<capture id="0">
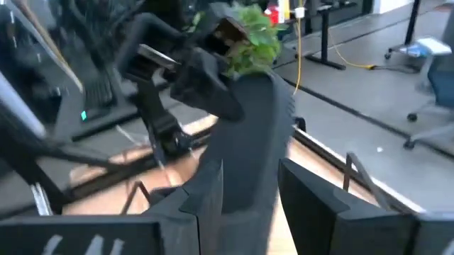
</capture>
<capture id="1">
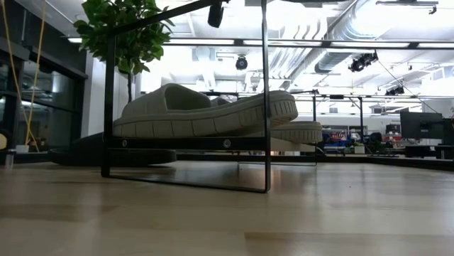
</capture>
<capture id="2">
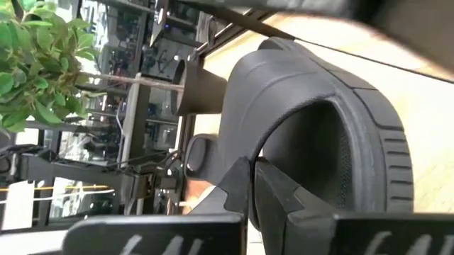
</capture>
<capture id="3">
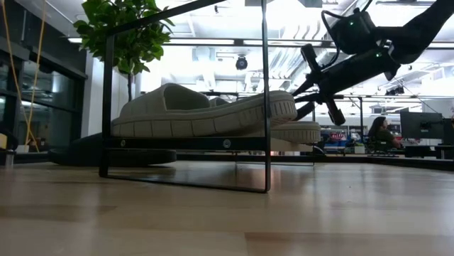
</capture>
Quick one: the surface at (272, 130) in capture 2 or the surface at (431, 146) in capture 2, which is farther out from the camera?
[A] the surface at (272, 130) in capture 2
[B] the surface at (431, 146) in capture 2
B
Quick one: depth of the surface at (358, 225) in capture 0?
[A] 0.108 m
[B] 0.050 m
B
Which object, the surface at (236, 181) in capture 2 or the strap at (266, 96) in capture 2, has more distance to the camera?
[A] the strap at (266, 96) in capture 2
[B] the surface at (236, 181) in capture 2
A
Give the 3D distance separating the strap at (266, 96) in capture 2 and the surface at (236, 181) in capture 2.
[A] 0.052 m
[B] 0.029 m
A
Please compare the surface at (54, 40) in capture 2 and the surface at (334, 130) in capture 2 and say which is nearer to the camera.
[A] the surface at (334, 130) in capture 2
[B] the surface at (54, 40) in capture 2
A
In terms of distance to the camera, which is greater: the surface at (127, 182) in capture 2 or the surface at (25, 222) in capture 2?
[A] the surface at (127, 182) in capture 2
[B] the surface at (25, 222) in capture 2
B
